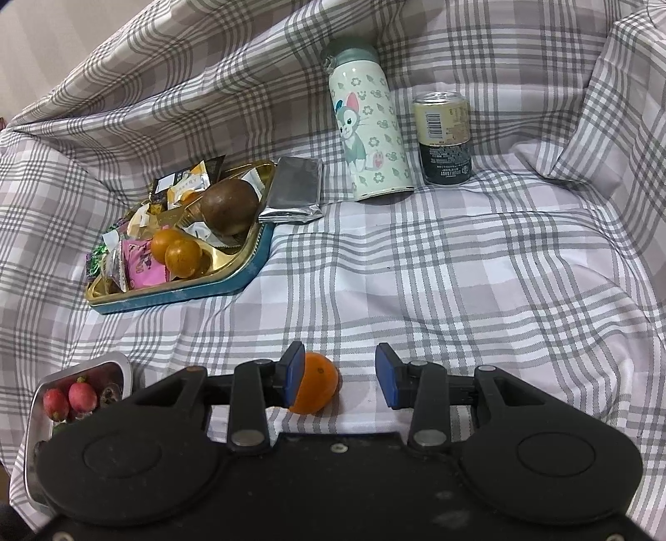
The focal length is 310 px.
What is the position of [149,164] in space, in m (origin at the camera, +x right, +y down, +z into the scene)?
(-0.312, -0.175, 0.411)

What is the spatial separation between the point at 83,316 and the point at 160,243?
0.788 ft

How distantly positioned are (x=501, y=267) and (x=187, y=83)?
0.406 metres

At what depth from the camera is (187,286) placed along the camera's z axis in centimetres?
28.0

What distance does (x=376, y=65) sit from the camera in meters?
0.279

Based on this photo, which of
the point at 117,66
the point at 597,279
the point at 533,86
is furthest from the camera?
the point at 117,66

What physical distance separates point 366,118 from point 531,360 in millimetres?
258

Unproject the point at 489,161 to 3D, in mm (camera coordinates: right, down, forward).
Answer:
(169, -127, 310)

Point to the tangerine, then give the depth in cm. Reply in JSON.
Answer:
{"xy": [316, 389], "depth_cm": 17.9}

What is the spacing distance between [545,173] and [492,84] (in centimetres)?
10.8

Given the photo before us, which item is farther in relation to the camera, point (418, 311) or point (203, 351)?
point (203, 351)

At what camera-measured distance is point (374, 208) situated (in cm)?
30.5

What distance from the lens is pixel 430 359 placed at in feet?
0.645

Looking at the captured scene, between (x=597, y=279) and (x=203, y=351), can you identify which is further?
(x=203, y=351)

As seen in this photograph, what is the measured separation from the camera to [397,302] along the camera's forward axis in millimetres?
234

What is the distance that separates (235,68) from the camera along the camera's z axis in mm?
275

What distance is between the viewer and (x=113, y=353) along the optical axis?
241 millimetres

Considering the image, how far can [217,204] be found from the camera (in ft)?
0.947
